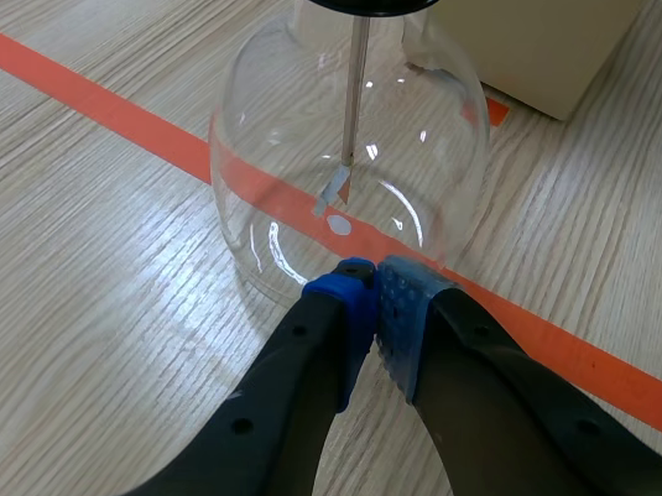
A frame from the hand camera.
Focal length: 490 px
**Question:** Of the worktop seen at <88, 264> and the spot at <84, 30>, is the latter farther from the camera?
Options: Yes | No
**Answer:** Yes

